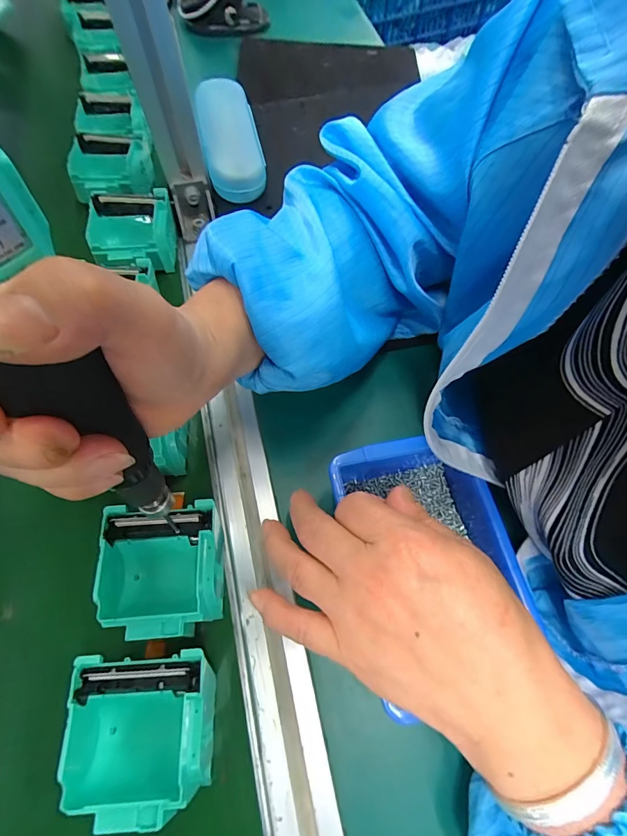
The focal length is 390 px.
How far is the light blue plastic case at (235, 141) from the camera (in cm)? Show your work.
Endpoints: (212, 78), (245, 204)
Physical size: about 13.4 cm
Size in pixels = sqrt((245 - 212)^2 + (204 - 78)^2) = 130 px
Distance from the camera = focal length * physical size / size in pixels = 390 * 13.4 / 130 = 40.2 cm
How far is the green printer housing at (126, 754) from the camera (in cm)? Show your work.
Endpoints: (142, 659), (142, 834)
Physical size: about 10.0 cm
Size in pixels = 834 - 659 = 175 px
Distance from the camera = focal length * physical size / size in pixels = 390 * 10.0 / 175 = 22.3 cm
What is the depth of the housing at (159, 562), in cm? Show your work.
Endpoints: (124, 507), (125, 641)
Physical size: about 8.9 cm
Size in pixels = sqrt((125 - 124)^2 + (641 - 507)^2) = 134 px
Distance from the camera = focal length * physical size / size in pixels = 390 * 8.9 / 134 = 25.9 cm
